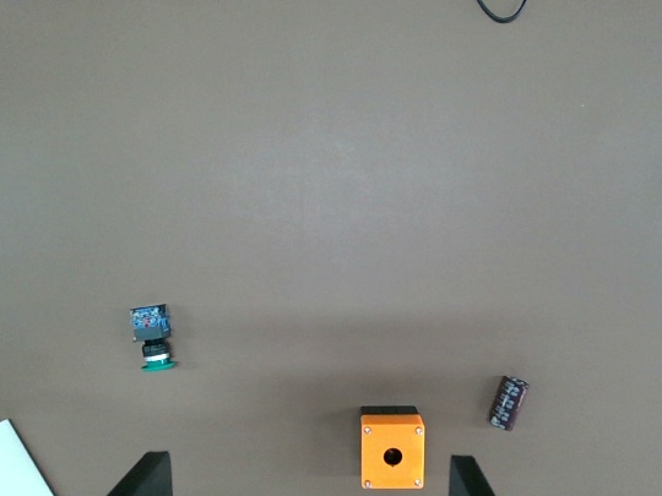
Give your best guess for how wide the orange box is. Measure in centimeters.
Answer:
7.1 cm
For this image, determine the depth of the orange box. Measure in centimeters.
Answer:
54.5 cm
